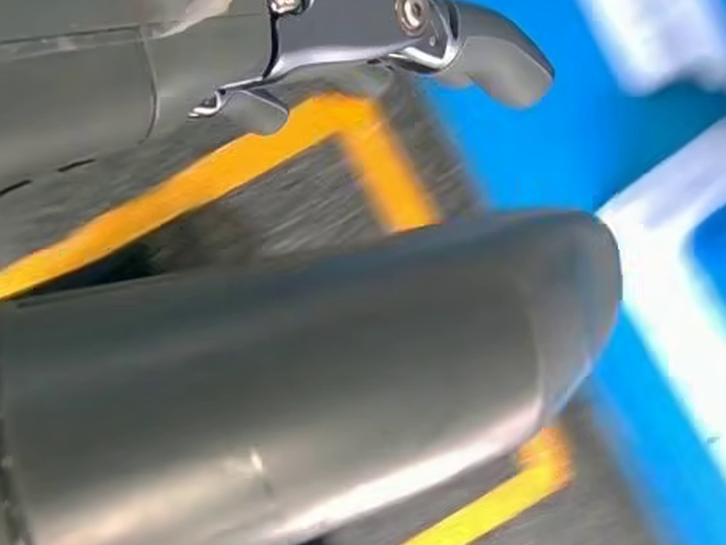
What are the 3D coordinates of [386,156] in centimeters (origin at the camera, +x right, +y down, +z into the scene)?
(2.3, -11.3, 66.1)

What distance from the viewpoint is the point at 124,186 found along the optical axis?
2.111 feet

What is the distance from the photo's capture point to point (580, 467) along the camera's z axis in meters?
0.732

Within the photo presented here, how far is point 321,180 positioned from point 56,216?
0.249 m

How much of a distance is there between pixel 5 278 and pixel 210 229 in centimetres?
19.5

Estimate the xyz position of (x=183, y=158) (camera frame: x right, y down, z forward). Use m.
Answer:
(-0.167, -0.107, 0.641)

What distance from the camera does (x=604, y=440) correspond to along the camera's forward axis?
731 mm

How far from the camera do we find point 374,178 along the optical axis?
66.2cm

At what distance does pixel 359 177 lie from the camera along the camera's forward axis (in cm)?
65.8

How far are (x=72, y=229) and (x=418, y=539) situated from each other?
46.3 centimetres

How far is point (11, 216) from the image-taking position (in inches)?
25.10

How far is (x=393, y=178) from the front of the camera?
66.6 cm

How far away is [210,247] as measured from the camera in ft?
2.156

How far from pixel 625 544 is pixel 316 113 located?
1.876 feet

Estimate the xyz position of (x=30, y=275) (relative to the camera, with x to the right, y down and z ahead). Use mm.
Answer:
(-309, 3, 643)

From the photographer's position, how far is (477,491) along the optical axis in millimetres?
719
